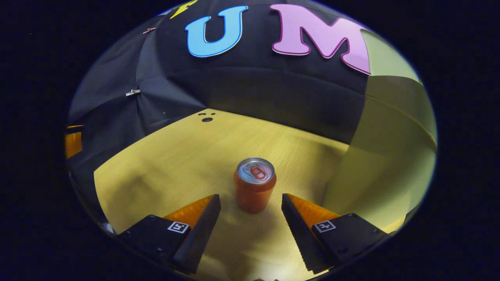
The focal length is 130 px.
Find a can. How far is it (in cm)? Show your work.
Pixel: (254, 175)
Endpoints: (235, 185), (274, 185)
Apparent span = 274 − 235 = 39 px
True span ≈ 5.1 cm
Distance from the camera = focal length × true span ÷ apparent span = 130 × 5.1 ÷ 39 = 17.0 cm
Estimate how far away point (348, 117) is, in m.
0.340
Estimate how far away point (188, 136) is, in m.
0.448
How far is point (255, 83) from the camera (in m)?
0.422
